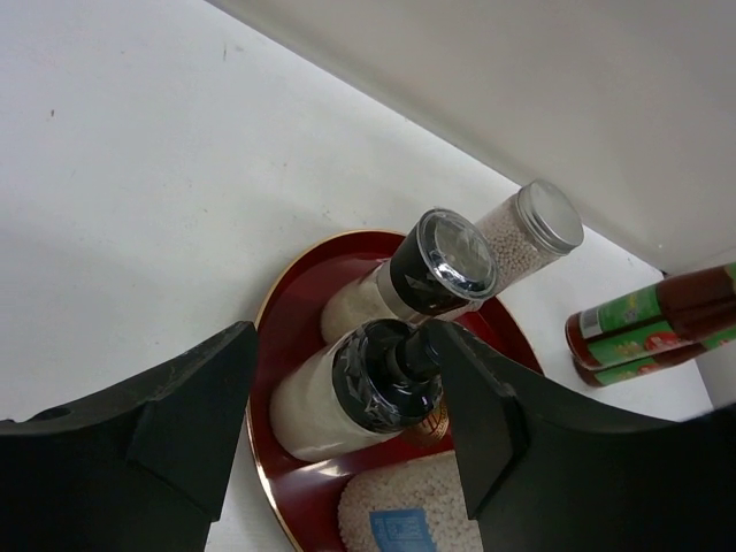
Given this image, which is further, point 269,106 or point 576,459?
point 269,106

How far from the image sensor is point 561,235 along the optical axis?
30.9 cm

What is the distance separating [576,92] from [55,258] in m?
0.579

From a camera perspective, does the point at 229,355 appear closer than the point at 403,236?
Yes

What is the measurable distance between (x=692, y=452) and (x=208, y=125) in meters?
0.410

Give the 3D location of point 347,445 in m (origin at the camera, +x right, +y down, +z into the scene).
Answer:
(-0.007, 0.091, 0.250)

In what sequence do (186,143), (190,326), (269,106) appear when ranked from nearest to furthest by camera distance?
(190,326), (186,143), (269,106)

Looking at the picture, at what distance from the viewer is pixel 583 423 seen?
65mm

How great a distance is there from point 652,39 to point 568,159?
0.179 metres

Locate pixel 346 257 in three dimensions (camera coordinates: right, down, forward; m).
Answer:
(-0.011, -0.022, 0.397)

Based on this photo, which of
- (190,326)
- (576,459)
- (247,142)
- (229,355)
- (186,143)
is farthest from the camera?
(247,142)

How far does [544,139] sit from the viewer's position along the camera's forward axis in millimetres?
619

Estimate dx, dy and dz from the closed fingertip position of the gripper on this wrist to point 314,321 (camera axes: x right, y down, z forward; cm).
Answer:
(-3.0, 1.4, 20.0)

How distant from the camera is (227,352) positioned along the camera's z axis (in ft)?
0.393

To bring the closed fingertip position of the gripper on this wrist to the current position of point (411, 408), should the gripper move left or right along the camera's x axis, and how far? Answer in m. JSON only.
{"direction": "right", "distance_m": 0.030}

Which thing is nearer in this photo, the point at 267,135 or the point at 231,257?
the point at 231,257

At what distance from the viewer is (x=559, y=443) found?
0.200 feet

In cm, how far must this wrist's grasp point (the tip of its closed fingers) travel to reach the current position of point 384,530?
15.6

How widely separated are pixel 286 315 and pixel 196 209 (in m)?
0.107

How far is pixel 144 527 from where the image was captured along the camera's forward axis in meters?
0.076

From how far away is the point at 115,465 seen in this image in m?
0.066

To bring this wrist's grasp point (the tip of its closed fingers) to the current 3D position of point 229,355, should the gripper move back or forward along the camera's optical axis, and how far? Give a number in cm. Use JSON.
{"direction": "back", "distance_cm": 2.8}

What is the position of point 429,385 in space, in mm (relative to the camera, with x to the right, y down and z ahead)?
(35, 51, 223)

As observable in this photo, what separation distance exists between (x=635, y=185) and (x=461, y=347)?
0.698 m

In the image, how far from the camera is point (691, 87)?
0.533 meters

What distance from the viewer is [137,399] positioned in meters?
0.082

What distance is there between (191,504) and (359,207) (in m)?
0.370
